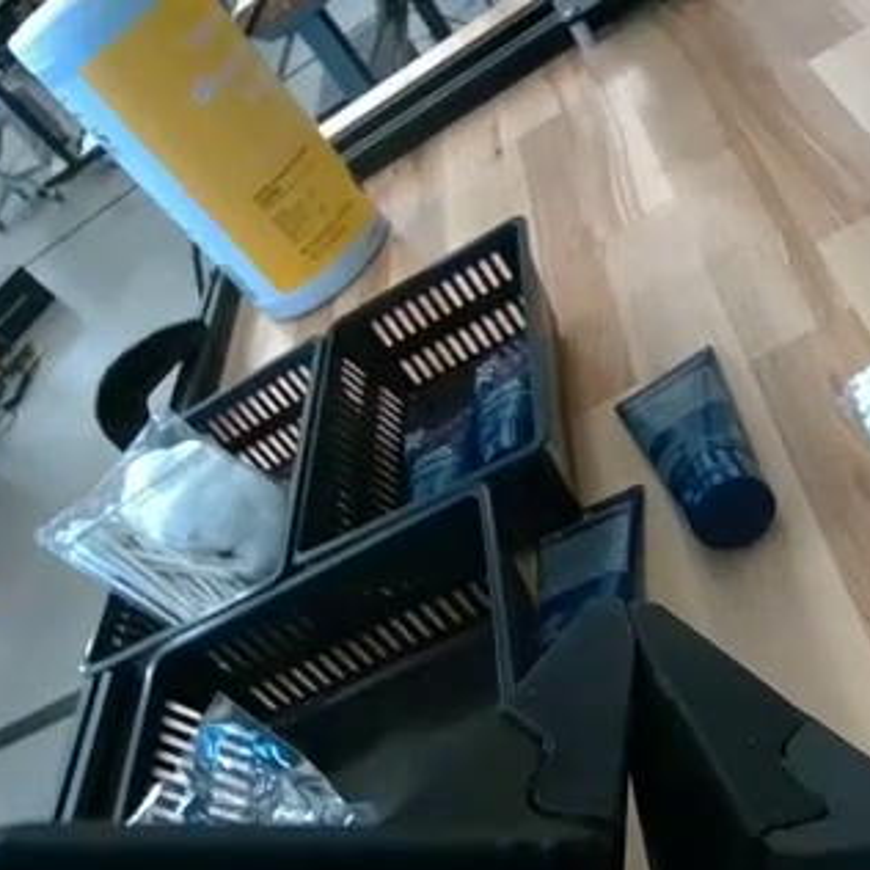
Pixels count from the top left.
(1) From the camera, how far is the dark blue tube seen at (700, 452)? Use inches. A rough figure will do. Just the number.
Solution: 12
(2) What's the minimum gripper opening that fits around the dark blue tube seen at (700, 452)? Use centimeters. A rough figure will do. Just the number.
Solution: 3
